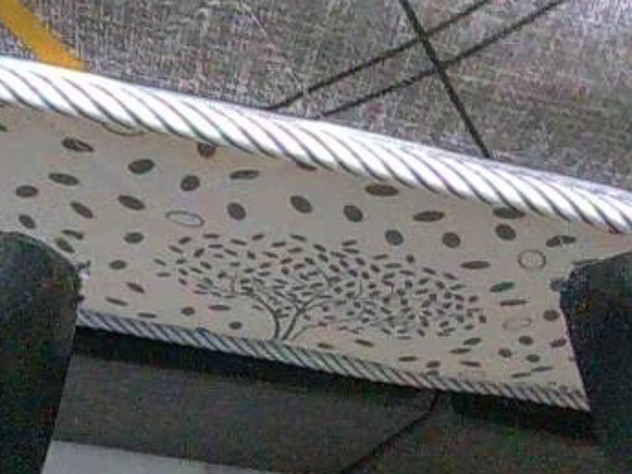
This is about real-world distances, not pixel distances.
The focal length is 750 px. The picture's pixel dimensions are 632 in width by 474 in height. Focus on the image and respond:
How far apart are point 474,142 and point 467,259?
0.144 feet

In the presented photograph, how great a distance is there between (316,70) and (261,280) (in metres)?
0.085

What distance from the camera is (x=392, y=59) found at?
16.4cm

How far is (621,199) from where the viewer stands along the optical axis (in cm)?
18.8

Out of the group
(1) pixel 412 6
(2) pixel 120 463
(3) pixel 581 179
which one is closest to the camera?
(1) pixel 412 6

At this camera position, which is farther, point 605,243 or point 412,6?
point 605,243

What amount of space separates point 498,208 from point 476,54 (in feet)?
0.134

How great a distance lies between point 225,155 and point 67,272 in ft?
0.287

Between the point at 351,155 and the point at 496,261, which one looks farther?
the point at 496,261

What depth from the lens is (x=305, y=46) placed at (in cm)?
16.2

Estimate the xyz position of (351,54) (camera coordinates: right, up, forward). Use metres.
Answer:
(0.008, 0.039, 0.163)

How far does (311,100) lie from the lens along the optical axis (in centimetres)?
16.9

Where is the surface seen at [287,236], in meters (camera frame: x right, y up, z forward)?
(-0.008, 0.000, 0.206)

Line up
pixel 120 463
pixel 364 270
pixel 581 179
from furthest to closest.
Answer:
pixel 120 463 → pixel 364 270 → pixel 581 179

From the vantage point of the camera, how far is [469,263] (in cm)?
21.0

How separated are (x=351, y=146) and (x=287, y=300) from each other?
0.083 meters

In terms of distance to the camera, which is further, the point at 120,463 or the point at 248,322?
the point at 120,463

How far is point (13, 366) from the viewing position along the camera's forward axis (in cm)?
7.3

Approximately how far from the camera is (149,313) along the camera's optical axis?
0.872 ft

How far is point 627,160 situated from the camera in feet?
0.595

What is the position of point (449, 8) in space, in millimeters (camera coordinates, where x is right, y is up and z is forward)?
(27, 47, 158)

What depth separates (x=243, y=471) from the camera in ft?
1.646
